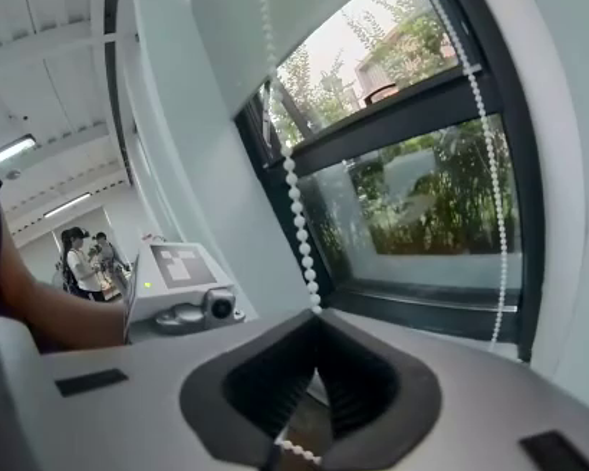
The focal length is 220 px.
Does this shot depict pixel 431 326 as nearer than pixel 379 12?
No

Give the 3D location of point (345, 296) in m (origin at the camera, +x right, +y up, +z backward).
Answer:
(0.216, -0.268, -0.916)

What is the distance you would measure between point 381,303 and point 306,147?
62.1cm

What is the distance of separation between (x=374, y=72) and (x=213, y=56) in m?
0.592

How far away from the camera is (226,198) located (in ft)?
2.421

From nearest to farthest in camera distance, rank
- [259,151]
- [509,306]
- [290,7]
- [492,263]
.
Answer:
[290,7], [509,306], [492,263], [259,151]

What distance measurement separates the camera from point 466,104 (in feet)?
0.869

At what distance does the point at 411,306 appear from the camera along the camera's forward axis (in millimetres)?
676

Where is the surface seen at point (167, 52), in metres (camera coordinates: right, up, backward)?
(-0.481, 0.627, -0.563)

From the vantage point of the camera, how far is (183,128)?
2.093 ft

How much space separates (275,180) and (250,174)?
0.094 m

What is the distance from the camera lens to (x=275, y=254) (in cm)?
84.2

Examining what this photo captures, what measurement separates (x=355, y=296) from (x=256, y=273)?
1.370 ft

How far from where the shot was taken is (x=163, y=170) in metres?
1.341

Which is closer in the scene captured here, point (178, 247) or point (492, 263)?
point (178, 247)

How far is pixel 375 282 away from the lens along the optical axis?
0.884 meters

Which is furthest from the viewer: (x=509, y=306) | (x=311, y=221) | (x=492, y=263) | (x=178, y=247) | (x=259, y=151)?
(x=311, y=221)

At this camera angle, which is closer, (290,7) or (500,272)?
(290,7)

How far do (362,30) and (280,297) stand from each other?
3.177ft

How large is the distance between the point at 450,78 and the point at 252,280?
81.1 centimetres

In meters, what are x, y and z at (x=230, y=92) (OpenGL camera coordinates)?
(-0.243, 0.502, -0.668)

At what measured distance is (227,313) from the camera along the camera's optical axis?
7.14 inches

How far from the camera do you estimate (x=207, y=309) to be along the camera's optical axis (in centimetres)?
17.2
